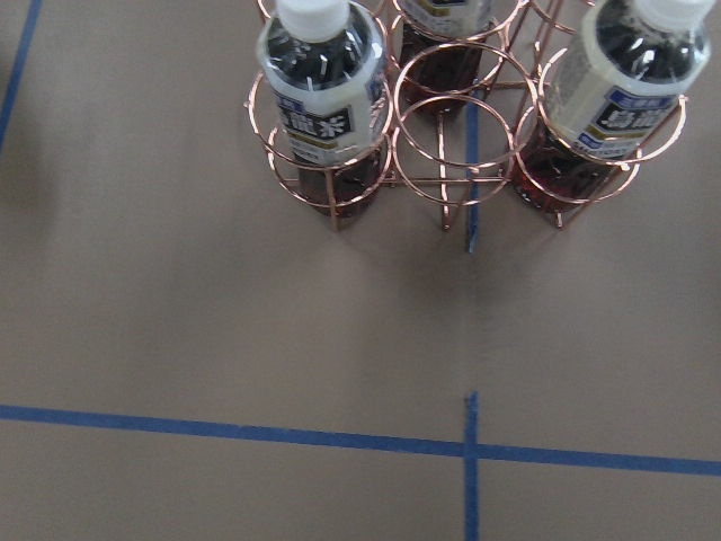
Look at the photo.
- What distance is the surface at 186,502 from the camera at?
[a] 37 centimetres [b] 81 centimetres
- [a]
- What's the distance from my viewpoint to the surface at 7,206?
[a] 43 centimetres [b] 22 centimetres [c] 171 centimetres [d] 86 centimetres
- [a]
- Distance of the surface at 439,213 from the lens?
[a] 42 centimetres [b] 10 centimetres [c] 26 centimetres [d] 16 centimetres
- [a]
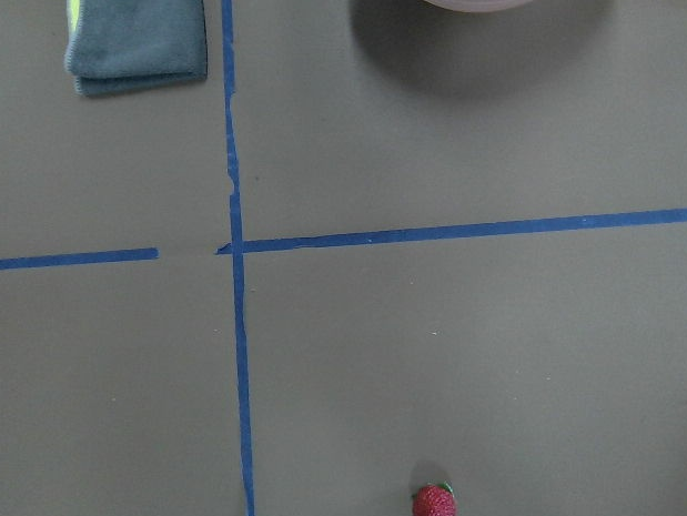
- What distance is the surface at 522,276 from the camera at?
[a] 85 centimetres [b] 40 centimetres
- [b]
- What's the distance from my viewpoint to the surface at 517,346?
[a] 39 centimetres [b] 15 centimetres [c] 24 centimetres
- [a]
- Distance of the surface at 652,373 from the lens?
[a] 38 centimetres [b] 23 centimetres [c] 63 centimetres
- [a]
